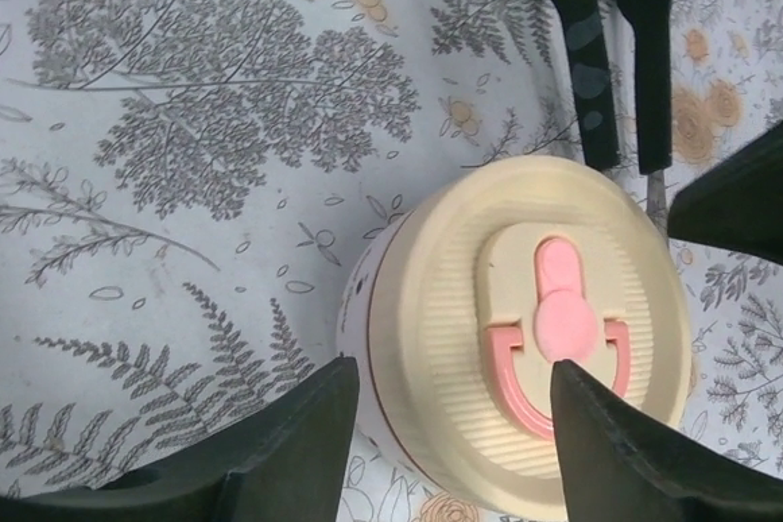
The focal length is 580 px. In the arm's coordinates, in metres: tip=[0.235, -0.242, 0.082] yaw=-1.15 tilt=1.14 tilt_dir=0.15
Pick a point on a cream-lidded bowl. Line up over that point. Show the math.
Cream-lidded bowl: at (518, 277)
Where the gripper would land: (430, 372)
Gap right in the image ≈ 0.029 m
Gap up in the image ≈ 0.030 m
Image right, in the arm's axes = (cos(yaw), sin(yaw)) = (cos(-1.15), sin(-1.15)) = (0.408, -0.913)
Image up, in the arm's axes = (-sin(yaw), cos(yaw)) = (0.913, 0.408)
Move = gap right × image right + gap up × image up = 0.029 × (0.408, -0.913) + 0.030 × (0.913, 0.408) = (0.039, -0.014) m
Target = tip + move = (0.235, -0.242) + (0.039, -0.014) = (0.274, -0.256) m
Distance to move = √(0.039² + (-0.014)²) = 0.041 m
Lined up already (within 0.02 m)? 0.041 ≥ 0.02, so no
